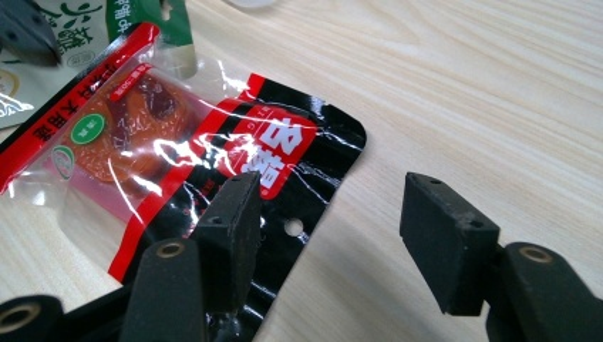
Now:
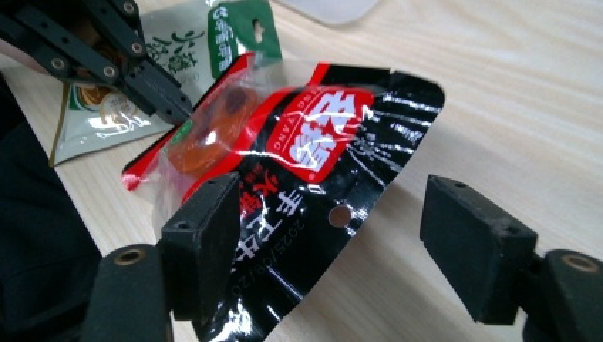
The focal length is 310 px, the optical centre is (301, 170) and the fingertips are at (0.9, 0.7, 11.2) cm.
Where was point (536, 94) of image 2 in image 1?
[432, 87]
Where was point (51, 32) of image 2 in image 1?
out of view
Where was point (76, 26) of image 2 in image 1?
out of view
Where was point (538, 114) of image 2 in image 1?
[432, 105]
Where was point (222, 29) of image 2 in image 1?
[123, 3]
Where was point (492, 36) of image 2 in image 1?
[396, 30]
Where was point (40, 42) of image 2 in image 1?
out of view
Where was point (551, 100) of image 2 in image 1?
[443, 92]
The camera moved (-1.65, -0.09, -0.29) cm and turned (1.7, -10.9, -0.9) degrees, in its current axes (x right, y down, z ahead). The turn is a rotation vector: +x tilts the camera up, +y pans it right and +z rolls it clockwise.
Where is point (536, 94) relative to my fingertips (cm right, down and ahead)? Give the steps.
In image 1: (432, 87)
Lens distortion: small, but the parallax is too slight for a reliable depth
Depth ≈ 15.2 cm
Right of the camera ≈ 11.7 cm
Down from the camera ≈ -3.8 cm
Offset = (right, down, depth) − fingertips = (11.7, -3.8, 15.2) − (0.9, 0.7, 11.2) = (10.8, -4.5, 4.0) cm
Between the fingers? no
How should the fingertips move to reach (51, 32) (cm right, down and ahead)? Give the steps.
In image 1: out of view, so can't triangulate
Depth ≈ 15.7 cm
Right of the camera = (x − centre x) × depth / focal length = (51 − 301) × 15.7 / 310 = -12.7 cm
Down from the camera = (y − centre y) × depth / focal length = (32 − 170) × 15.7 / 310 = -7.0 cm
Offset = (right, down, depth) − fingertips = (-12.7, -7.0, 15.7) − (0.9, 0.7, 11.2) = (-13.6, -7.7, 4.5) cm
Between the fingers? no
